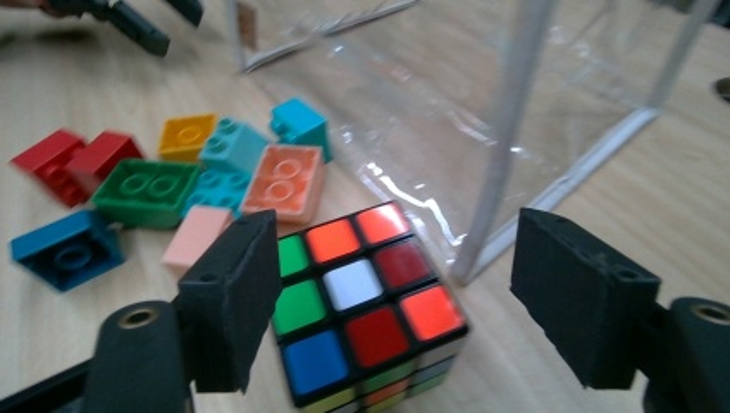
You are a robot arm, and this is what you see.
Question: The puzzle cube at (x=367, y=305) nearer to the lens than pixel (x=476, y=253)?
Answer: yes

Question: Give me the depth of pixel (x=546, y=61).
Answer: 12 in

Question: Give me the depth of pixel (x=376, y=276).
Answer: 5 in

Question: camera to pixel (x=639, y=30) distance pls
Answer: 13 in

Question: how far is pixel (x=546, y=61) from the puzzle cube at (x=367, y=305) in real life
Answer: 11 in

Question: Can you tell how far pixel (x=615, y=367) is from the camera?
Answer: 3 in

